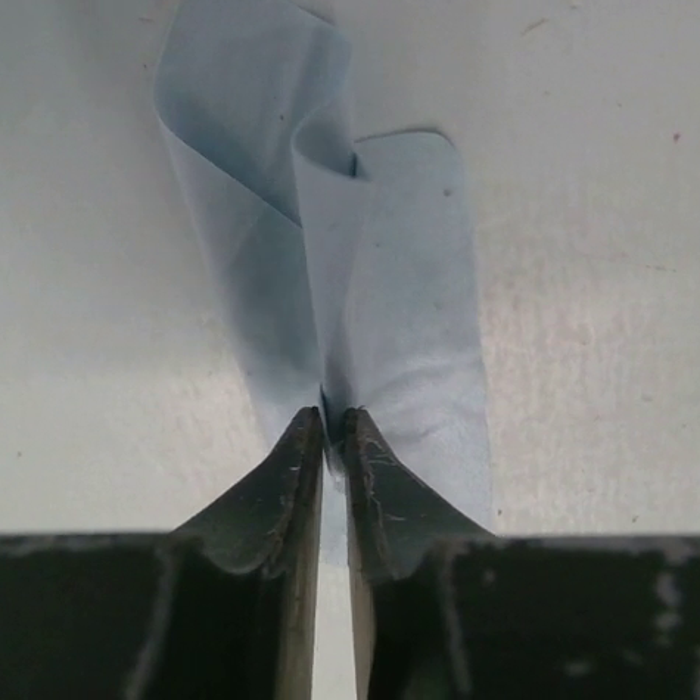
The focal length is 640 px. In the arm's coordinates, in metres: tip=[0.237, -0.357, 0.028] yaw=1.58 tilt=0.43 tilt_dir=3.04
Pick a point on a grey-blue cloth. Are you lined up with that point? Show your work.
Grey-blue cloth: pixel (329, 214)
Where the gripper would land: (330, 392)
Gap right in the picture ≈ 0.000 m
Gap up in the picture ≈ 0.045 m
Picture right, in the arm's axes = (cos(yaw), sin(yaw)) = (cos(1.58), sin(1.58)) = (-0.009, 1.000)
Picture up, in the arm's axes = (-sin(yaw), cos(yaw)) = (-1.000, -0.009)
Move = gap right × picture right + gap up × picture up = 0.000 × (-0.009, 1.000) + 0.045 × (-1.000, -0.009) = (-0.045, 0.000) m
Target = tip + move = (0.237, -0.357) + (-0.045, 0.000) = (0.192, -0.357) m
Distance to move = √((-0.045)² + 0.000²) = 0.045 m
Lined up (within 0.02 m)? 0.045 ≥ 0.02, so no
